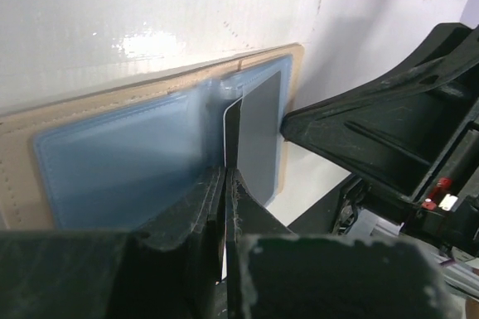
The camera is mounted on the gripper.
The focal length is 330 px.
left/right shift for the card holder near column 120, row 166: 38 millimetres left.
